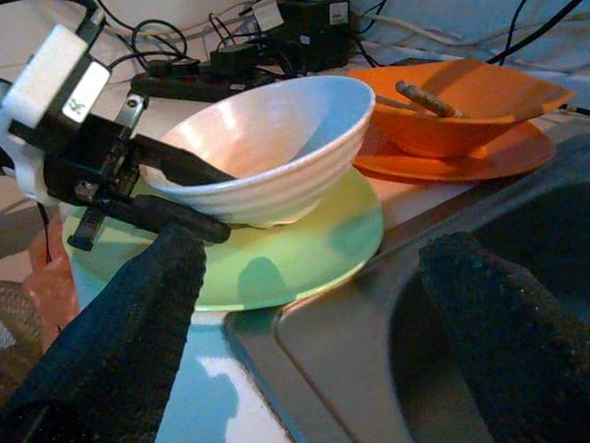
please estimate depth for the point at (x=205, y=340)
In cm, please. 21.0 cm
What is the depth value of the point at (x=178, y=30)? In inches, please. 27.6 in
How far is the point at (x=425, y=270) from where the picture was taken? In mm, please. 102 mm
